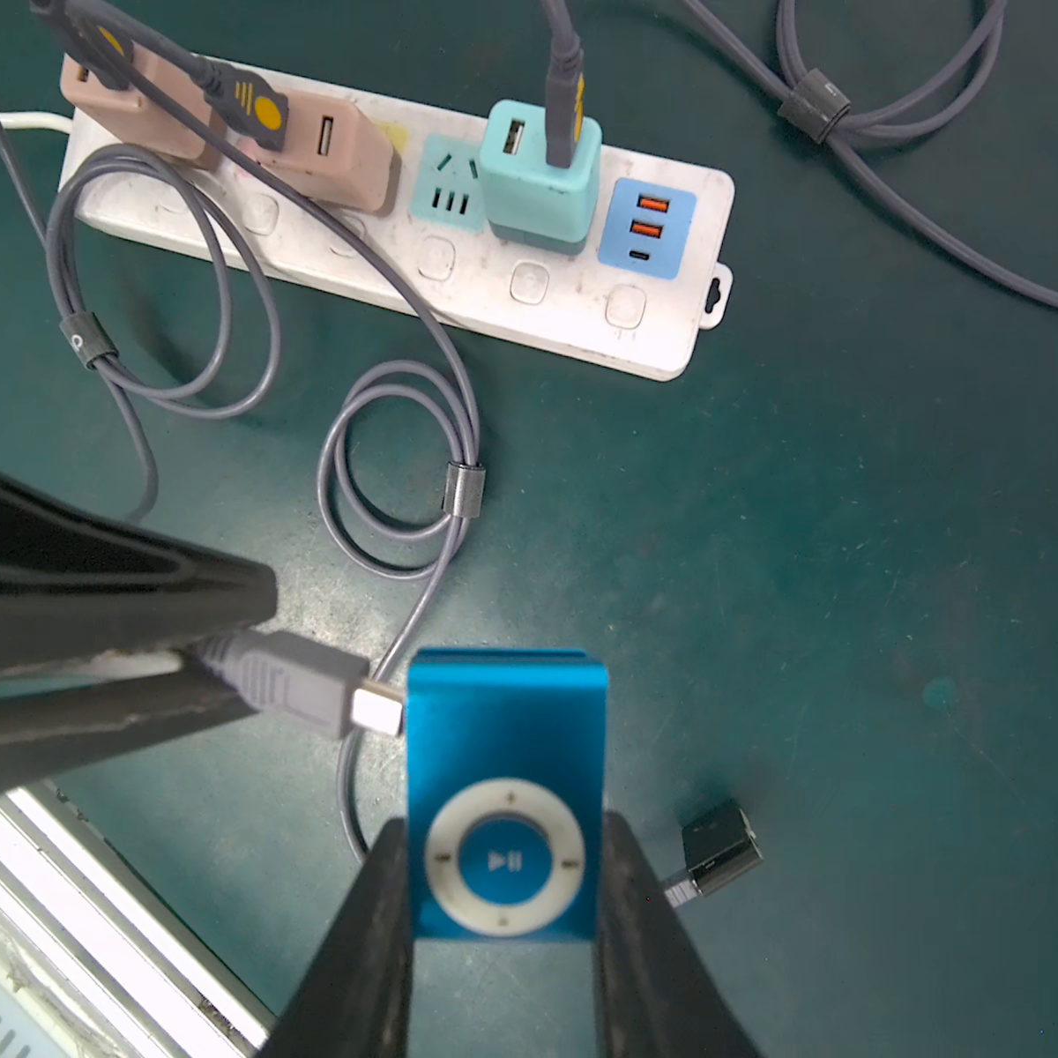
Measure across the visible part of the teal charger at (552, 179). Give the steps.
True size ≈ 4.3 cm
Opposite edges: (478, 162), (598, 190)
Size in the image = sqrt((598 - 478)^2 + (190 - 162)^2) = 123 px
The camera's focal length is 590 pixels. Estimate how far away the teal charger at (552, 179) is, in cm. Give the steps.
Depth = focal length * true size / size in the image = 590 * 4.3 / 123 = 20.6 cm
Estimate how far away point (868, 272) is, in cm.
26.5
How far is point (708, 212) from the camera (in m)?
0.245
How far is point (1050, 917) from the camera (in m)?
0.257
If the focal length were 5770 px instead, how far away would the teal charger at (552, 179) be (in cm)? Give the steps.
Depth = focal length * true size / size in the image = 5770 * 4.3 / 123 = 201.7 cm
